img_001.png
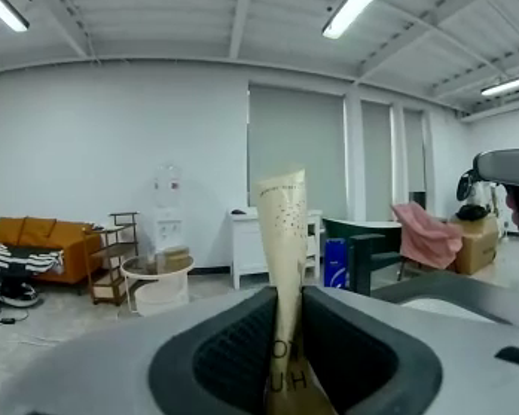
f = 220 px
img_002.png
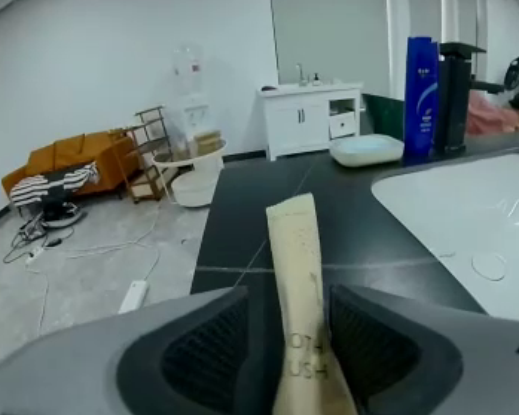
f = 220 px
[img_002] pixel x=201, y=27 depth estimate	196 centimetres
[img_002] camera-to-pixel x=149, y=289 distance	119 centimetres
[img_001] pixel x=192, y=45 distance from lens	236 centimetres
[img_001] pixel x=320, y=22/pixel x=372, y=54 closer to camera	Pixel x=320, y=22
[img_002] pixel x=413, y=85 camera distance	26 centimetres
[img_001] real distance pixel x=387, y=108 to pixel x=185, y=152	338 centimetres
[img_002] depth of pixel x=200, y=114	205 centimetres
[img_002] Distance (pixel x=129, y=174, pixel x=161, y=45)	149 centimetres
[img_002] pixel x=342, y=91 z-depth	198 centimetres
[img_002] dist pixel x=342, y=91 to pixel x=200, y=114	146 centimetres
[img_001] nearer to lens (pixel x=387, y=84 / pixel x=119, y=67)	Pixel x=119, y=67
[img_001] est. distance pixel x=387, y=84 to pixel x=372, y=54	72 centimetres
